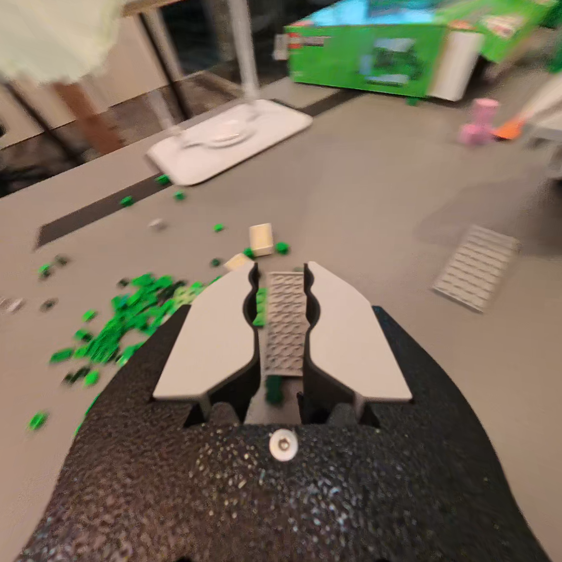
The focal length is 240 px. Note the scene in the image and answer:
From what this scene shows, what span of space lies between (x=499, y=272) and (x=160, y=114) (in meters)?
0.429

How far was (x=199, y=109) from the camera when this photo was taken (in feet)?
7.613

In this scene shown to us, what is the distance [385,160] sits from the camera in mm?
281

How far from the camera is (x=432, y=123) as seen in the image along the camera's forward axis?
0.310 metres

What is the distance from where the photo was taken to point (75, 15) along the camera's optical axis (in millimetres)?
180

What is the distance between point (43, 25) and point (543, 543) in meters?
0.446

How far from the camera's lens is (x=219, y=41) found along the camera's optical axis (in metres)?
2.827

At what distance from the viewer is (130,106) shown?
2.683 meters

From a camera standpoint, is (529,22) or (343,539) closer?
(343,539)

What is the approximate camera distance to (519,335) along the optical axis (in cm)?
15.3

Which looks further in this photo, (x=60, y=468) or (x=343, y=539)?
(x=60, y=468)

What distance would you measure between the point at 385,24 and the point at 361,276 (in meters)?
0.373

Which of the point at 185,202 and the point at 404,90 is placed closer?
the point at 185,202

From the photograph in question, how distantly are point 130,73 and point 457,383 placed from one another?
3970 mm

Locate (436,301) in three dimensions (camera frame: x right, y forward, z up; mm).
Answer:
(115, 175, -15)

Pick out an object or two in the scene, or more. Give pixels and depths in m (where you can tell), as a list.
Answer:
- green box (365,57)
- grey plate (286,322): 0.174 m

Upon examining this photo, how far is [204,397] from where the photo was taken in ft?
0.204

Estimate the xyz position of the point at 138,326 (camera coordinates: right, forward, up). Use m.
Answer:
(-0.116, 0.192, -0.037)
